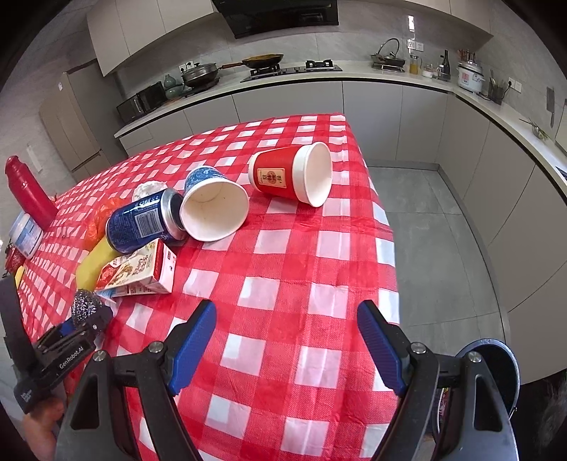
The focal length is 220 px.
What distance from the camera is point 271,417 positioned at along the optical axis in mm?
121

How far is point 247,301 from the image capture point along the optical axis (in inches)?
7.22

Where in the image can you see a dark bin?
(495,369)

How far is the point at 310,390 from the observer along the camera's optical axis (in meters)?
0.130

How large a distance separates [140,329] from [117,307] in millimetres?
57

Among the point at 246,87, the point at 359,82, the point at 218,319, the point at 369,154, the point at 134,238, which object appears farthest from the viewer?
the point at 369,154

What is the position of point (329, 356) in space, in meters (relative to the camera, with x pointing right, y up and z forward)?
(0.032, -0.082, 0.144)

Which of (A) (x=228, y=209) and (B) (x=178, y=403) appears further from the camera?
(A) (x=228, y=209)

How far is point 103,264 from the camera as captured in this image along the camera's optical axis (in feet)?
0.710

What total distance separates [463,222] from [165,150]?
1.739m

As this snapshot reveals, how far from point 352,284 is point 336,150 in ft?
0.737

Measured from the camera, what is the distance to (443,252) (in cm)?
108.5

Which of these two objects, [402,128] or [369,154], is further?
[369,154]

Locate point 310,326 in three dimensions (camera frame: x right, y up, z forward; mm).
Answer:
(19, -64, 160)

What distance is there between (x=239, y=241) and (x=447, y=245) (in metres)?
1.383

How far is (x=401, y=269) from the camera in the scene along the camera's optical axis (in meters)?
1.084

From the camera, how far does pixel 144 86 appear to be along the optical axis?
149.7 cm

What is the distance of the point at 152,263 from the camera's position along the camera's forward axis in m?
0.185
